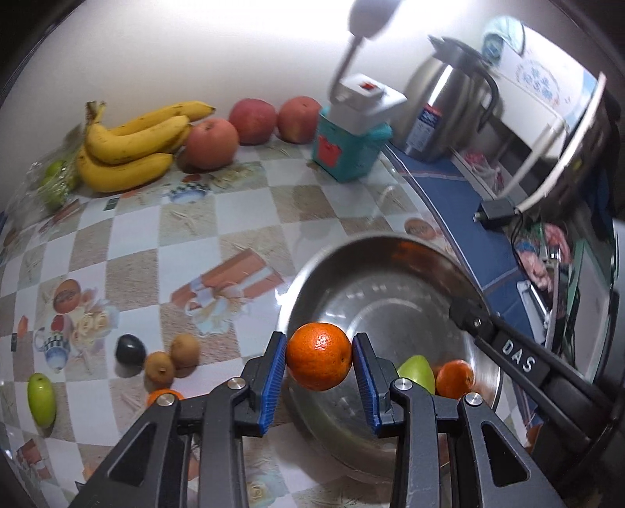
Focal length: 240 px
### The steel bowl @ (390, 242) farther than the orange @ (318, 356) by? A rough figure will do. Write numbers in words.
Five inches.

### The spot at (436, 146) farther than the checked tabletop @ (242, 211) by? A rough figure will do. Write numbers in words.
Five inches.

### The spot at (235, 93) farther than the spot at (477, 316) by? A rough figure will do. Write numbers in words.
Six inches.

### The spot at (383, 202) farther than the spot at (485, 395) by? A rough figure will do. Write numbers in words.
Five inches.

